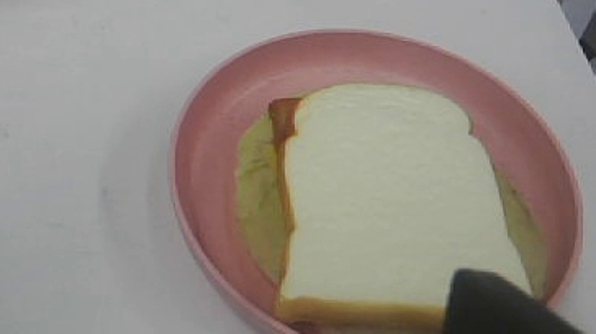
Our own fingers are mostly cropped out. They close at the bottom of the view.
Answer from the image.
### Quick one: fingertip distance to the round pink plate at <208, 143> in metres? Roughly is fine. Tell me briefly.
My estimate: 0.33 metres.

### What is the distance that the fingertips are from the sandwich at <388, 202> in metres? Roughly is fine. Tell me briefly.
About 0.27 metres from the sandwich at <388, 202>.

